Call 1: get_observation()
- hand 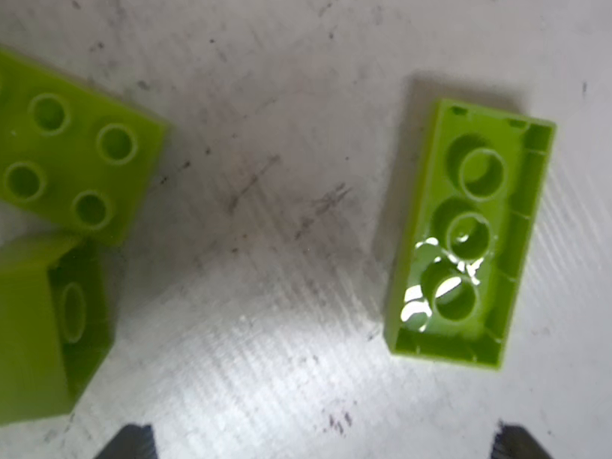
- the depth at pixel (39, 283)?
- The camera is 10.7 centimetres from pixel (39, 283).
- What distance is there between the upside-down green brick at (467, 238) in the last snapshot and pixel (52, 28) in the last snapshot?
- About 11.6 centimetres, straight-line.
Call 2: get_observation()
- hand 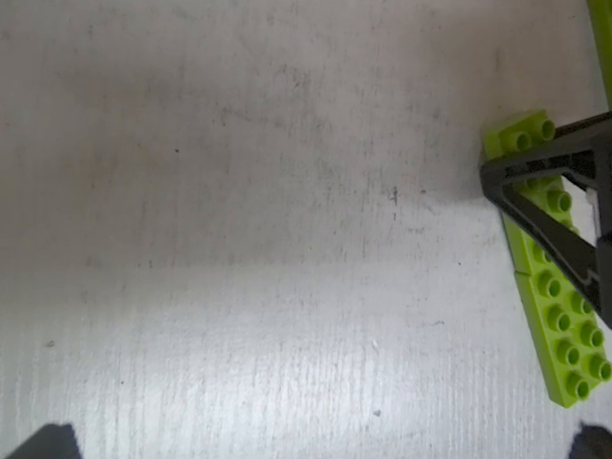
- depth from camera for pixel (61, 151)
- Looks like 16.2 centimetres.
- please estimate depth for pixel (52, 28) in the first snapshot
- Approximately 12.1 centimetres.
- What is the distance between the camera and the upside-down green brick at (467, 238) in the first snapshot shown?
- That's 13.3 centimetres.
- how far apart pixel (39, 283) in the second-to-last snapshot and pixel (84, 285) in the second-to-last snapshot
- Approximately 1.9 centimetres.
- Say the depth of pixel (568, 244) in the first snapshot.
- Maybe 14.5 centimetres.
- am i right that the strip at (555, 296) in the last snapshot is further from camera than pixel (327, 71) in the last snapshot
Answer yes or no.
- Yes.
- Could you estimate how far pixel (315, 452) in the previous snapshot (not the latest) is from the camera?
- Maybe 15.4 centimetres.
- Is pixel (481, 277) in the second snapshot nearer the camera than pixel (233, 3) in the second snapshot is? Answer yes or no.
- No.
